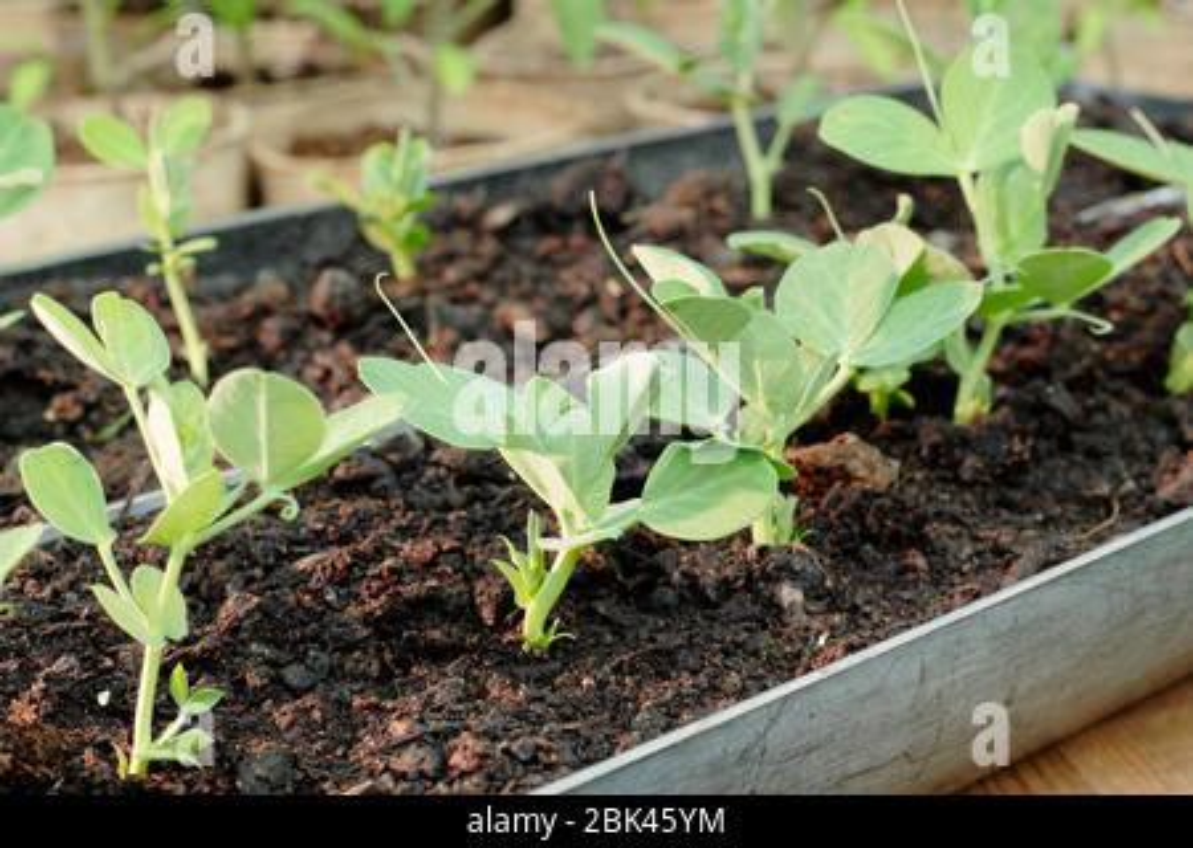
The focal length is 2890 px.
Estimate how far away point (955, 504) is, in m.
0.522
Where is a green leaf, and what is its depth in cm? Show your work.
Position in the image: (444, 401)
Edge pixels: (359, 367), (505, 425)
Size in pixels = √((505 - 359)² + (425 - 367)²) = 157 px
Actual size ≈ 2.4 cm
Depth = focal length · actual size / size in pixels = 2890 · 2.4 / 157 = 44.2 cm
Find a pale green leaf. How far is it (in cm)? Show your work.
Position in the image: (706, 491)
Edge pixels: (642, 504), (778, 478)
Size in pixels = √((778 - 642)² + (504 - 478)²) = 138 px
Actual size ≈ 2.1 cm
Depth = focal length · actual size / size in pixels = 2890 · 2.1 / 138 = 44.0 cm
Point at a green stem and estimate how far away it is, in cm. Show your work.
Position in the image: (152, 671)
Edge pixels: (133, 775), (176, 547)
Size in pixels = √((176 - 133)² + (775 - 547)²) = 232 px
Actual size ≈ 3.4 cm
Depth = focal length · actual size / size in pixels = 2890 · 3.4 / 232 = 42.4 cm
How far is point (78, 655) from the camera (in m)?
0.461
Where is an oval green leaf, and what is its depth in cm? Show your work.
Position in the image: (266, 425)
Edge pixels: (213, 390), (314, 454)
Size in pixels = √((314 - 213)² + (454 - 390)²) = 120 px
Actual size ≈ 1.7 cm
Depth = focal length · actual size / size in pixels = 2890 · 1.7 / 120 = 40.9 cm
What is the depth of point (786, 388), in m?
0.464
